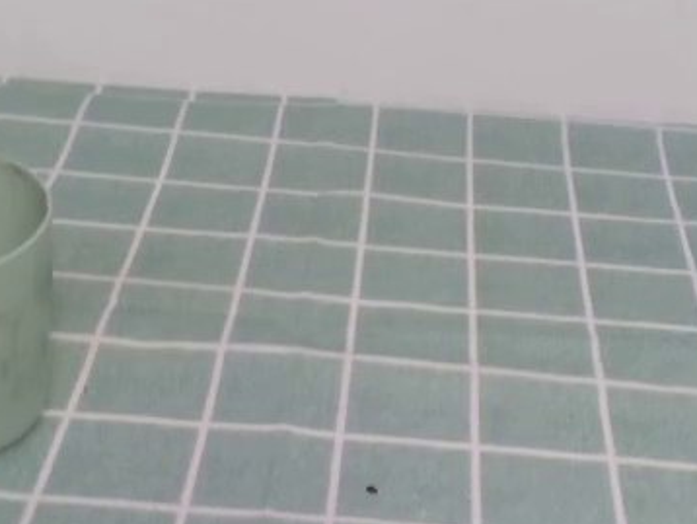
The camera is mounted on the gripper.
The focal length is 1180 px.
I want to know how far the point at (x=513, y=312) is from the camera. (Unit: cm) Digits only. 49.9
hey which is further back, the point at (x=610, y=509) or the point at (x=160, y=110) point at (x=160, y=110)
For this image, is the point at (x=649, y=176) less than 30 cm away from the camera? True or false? False.
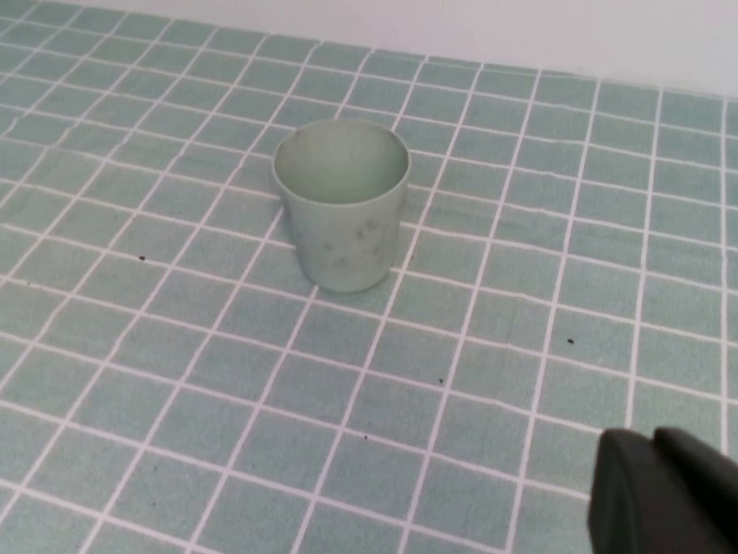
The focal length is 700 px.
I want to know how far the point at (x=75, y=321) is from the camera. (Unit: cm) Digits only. 43.1
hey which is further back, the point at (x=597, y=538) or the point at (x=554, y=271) point at (x=554, y=271)
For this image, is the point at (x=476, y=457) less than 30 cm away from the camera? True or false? False.
